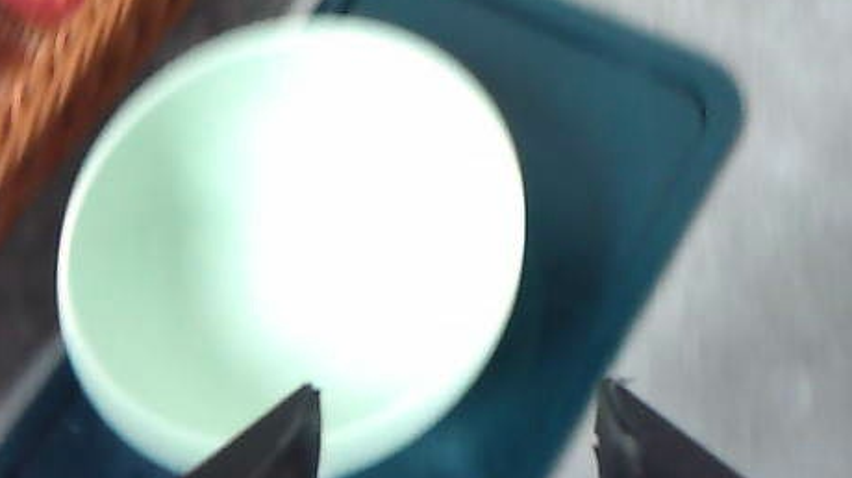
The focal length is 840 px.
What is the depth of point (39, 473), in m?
0.279
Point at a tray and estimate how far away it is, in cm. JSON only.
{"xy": [621, 119], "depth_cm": 29.5}
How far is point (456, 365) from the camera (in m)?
0.217
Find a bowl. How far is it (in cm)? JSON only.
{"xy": [297, 212], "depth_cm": 28.4}
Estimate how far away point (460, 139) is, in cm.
24.9
